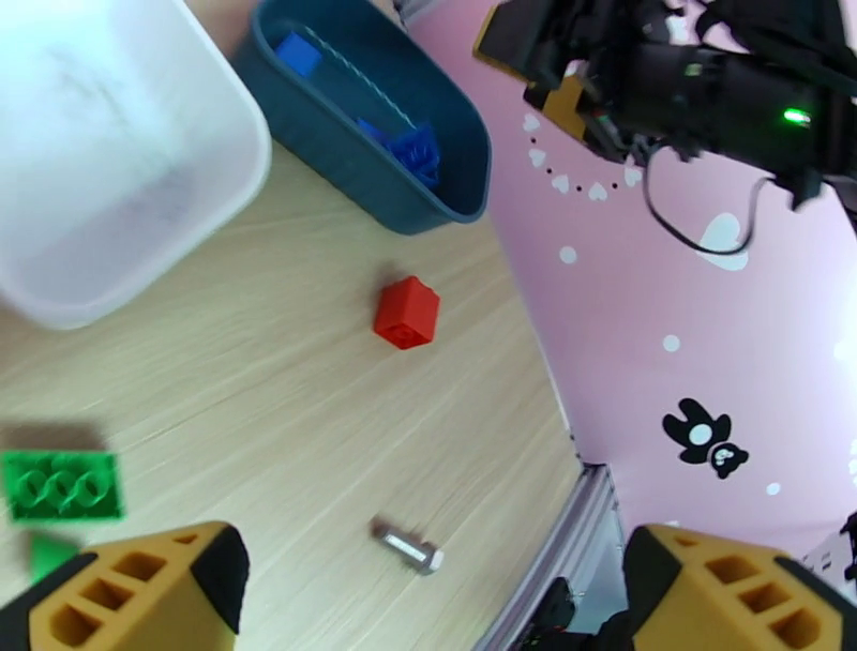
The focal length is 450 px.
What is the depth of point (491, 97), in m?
0.526
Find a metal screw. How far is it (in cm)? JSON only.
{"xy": [407, 543], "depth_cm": 28.0}
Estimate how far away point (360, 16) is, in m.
0.315
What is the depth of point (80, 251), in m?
0.171
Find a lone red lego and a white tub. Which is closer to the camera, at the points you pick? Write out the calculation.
Lone red lego: at (407, 312), depth ≈ 30.8 cm
White tub: at (241, 150), depth ≈ 20.4 cm
Compare the depths: 20.4 < 30.8
Closer: white tub
